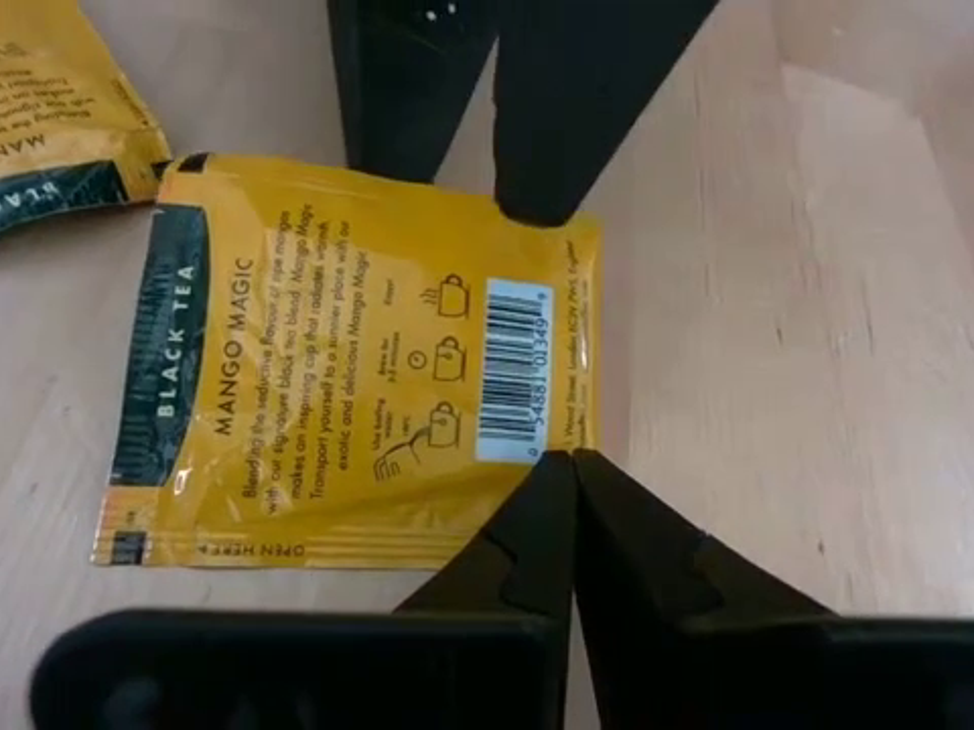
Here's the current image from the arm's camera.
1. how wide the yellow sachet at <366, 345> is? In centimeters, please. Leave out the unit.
7.2
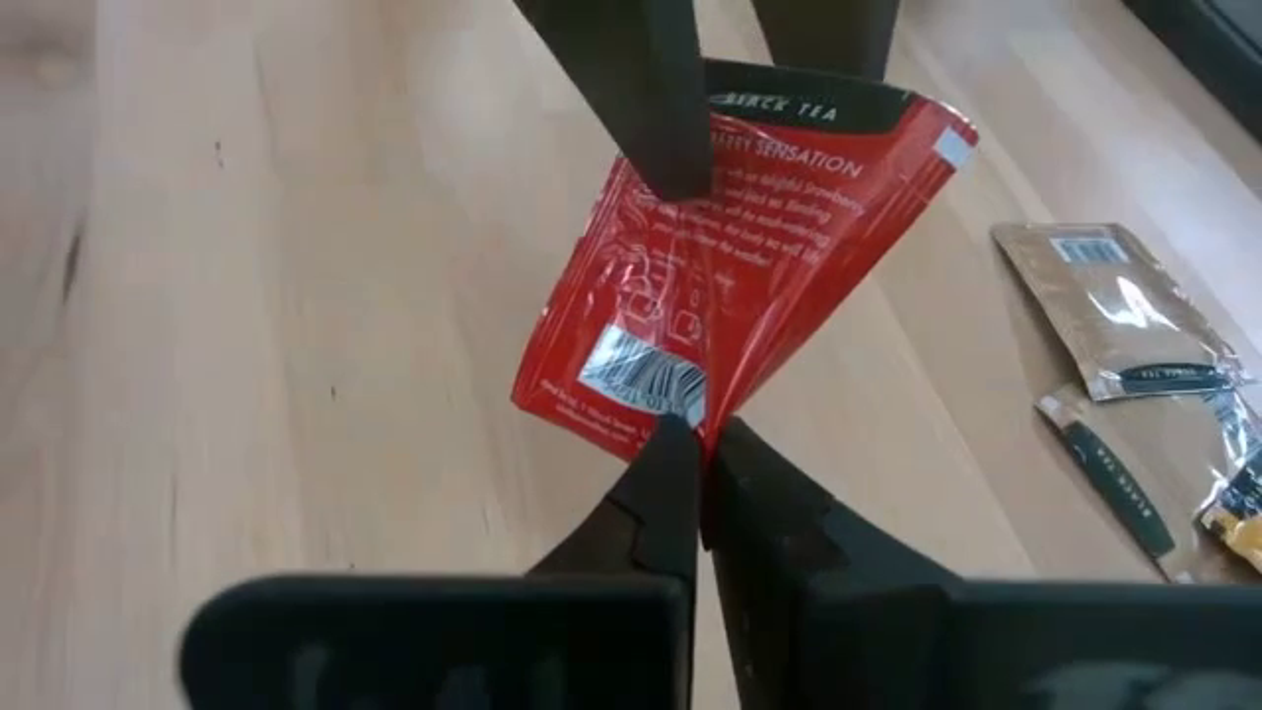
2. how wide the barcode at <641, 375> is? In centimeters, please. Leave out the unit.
1.0
